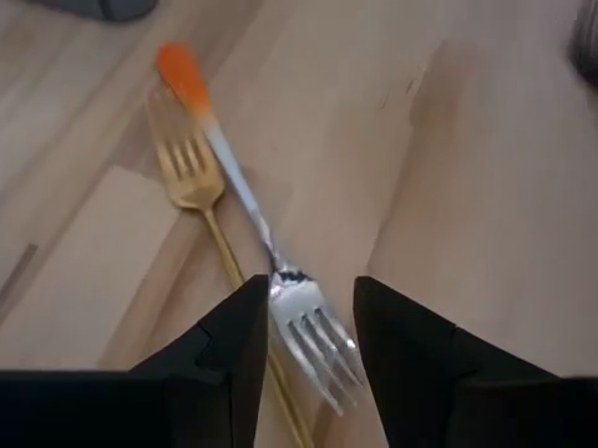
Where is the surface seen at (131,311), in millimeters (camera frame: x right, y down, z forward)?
(-73, 38, 170)

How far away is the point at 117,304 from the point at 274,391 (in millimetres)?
77

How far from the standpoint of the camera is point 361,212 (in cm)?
20.5

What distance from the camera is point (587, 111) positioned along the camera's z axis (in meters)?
0.253

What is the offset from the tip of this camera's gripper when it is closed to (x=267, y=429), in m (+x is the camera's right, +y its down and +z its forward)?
(-0.018, 0.064, 0.053)

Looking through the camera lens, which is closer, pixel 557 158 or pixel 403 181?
pixel 403 181

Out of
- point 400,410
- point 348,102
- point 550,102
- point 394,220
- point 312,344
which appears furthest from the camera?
point 550,102

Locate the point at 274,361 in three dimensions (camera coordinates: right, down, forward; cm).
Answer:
(-1.0, 5.8, 17.0)

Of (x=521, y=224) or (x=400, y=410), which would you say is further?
(x=521, y=224)

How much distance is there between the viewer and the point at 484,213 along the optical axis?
0.707 feet

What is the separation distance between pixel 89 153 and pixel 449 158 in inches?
7.41

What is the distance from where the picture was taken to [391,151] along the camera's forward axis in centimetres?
22.1

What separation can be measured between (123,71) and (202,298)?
0.433ft

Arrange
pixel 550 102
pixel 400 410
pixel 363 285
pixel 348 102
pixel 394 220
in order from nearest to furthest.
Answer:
pixel 400 410 → pixel 363 285 → pixel 394 220 → pixel 348 102 → pixel 550 102

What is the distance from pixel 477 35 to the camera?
26.3cm

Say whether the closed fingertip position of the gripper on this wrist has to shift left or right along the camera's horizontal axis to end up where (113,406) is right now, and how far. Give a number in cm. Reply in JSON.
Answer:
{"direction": "left", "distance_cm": 2.1}

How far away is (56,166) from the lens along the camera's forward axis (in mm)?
189

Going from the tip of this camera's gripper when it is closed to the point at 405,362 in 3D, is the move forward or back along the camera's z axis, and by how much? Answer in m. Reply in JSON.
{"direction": "back", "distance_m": 0.035}

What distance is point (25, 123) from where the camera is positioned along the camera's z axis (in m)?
0.194

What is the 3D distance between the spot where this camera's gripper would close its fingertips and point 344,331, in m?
0.078

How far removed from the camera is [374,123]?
8.89 inches

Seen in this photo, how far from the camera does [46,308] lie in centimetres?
16.6

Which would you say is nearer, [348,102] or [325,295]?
[325,295]

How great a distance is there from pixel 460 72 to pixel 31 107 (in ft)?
0.792

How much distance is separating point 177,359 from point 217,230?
0.126 meters

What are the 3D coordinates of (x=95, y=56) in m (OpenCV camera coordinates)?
(-0.112, -0.092, 0.215)

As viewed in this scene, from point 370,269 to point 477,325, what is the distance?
0.185ft
